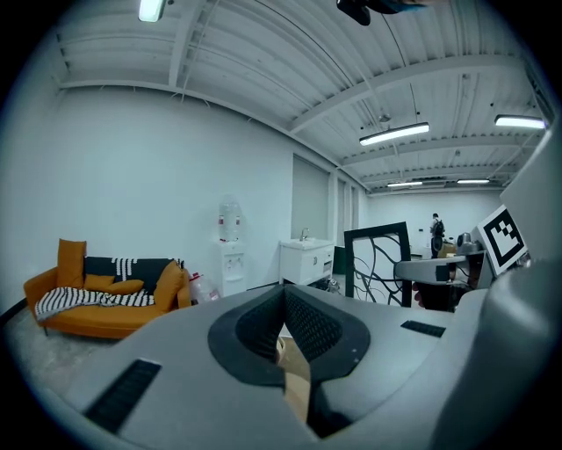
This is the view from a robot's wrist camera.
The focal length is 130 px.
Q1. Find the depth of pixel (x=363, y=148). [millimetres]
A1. It's about 2594 millimetres away.

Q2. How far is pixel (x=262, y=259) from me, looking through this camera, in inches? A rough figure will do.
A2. Roughly 80 inches from the viewpoint.

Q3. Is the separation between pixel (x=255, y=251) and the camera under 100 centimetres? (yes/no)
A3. no

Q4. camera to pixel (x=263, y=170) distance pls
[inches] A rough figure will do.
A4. 80 inches or so.

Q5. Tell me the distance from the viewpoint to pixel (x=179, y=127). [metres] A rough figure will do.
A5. The depth is 1.19 metres.

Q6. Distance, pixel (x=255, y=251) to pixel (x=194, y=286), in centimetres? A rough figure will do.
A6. It comes to 95 centimetres.

